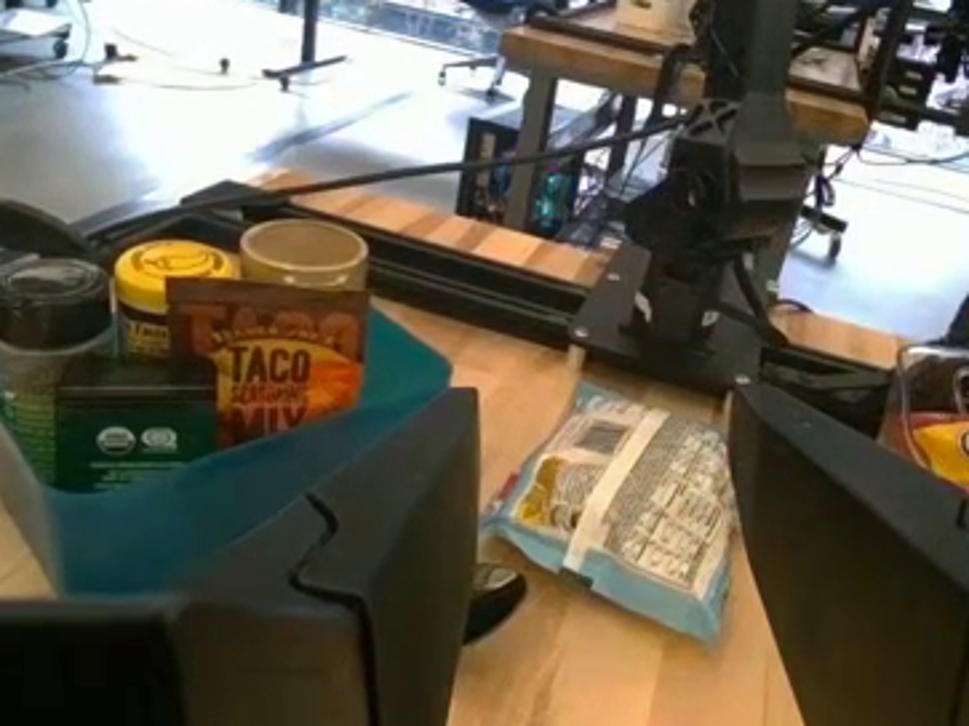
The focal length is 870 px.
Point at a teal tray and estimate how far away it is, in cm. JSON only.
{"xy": [121, 540], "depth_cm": 31.8}
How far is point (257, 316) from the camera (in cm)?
36.0
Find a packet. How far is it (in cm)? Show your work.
Position in the image: (615, 508)
Edge pixels: (530, 457), (729, 542)
Apparent size = √((729 − 530)² + (542 − 457)²) = 216 px
True size ≈ 10.1 cm
Depth = focal length × true size / apparent size = 870 × 10.1 / 216 = 40.7 cm
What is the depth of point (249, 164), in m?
3.306
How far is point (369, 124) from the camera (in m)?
4.019
